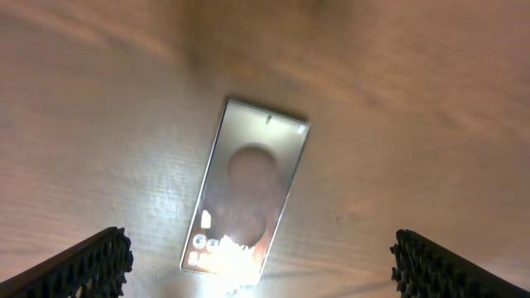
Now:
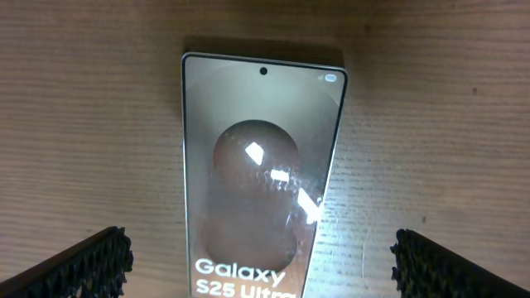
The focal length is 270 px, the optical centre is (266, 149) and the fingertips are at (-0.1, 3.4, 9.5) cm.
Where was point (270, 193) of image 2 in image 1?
[257, 192]
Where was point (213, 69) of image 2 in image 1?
[242, 112]
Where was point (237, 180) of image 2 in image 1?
[239, 180]
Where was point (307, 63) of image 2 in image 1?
[292, 117]
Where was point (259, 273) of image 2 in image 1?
[237, 247]
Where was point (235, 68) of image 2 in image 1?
[254, 113]
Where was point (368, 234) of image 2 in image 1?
[306, 225]
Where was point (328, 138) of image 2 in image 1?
[294, 163]
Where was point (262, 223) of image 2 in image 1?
[247, 210]
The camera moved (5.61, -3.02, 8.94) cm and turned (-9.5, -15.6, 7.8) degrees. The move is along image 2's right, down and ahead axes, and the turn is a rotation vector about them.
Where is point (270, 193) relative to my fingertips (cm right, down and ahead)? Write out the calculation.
Match in image 1: (257, 192)
Lens distortion: small
Corrected for the turn = (257, 192) rotated by (9.5, 15.6, -7.8) degrees = (334, 143)
Shift in x = 334 - 270 = 64 px
Pixels from centre = 334 - 266 = 68 px
Depth = (focal length * move right - pixels from centre * move ahead) / shift = (270 * 5.61 - 68 * 8.94) / 64 = (1514.7 - 607.92) / 64 = 906.78 / 64 = 14.2 cm
Right of the camera = (x - centre x) * depth / focal length = (270 - 266) * 14.2 / 270 = 0.2 cm
Down from the camera = (y - centre y) * depth / focal length = (193 - 149) * 14.2 / 270 = 2.3 cm
Offset = (right, down, depth) - fingertips = (0.2, 2.3, 14.2) - (-0.1, 3.4, 9.5) = (0.3, -1.1, 4.7) cm
Between the fingers? no
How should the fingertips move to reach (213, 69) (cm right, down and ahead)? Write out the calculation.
Match in image 1: (242, 112)
Lens distortion: small
Corrected for the turn = (242, 112) rotated by (9.5, 15.6, -7.8) degrees = (308, 63)
Shift in x = 308 - 213 = 95 px
Pixels from centre = 308 - 266 = 42 px
Depth = (focal length * move right - pixels from centre * move ahead) / shift = (270 * 5.61 - 42 * 8.94) / 95 = (1514.7 - 375.48) / 95 = 1139.22 / 95 = 12.0 cm
Right of the camera = (x - centre x) * depth / focal length = (213 - 266) * 12.0 / 270 = -2.4 cm
Down from the camera = (y - centre y) * depth / focal length = (69 - 149) * 12.0 / 270 = -3.6 cm
Offset = (right, down, depth) - fingertips = (-2.4, -3.6, 12.0) - (-0.1, 3.4, 9.5) = (-2.3, -7.0, 2.5) cm
Between the fingers? no
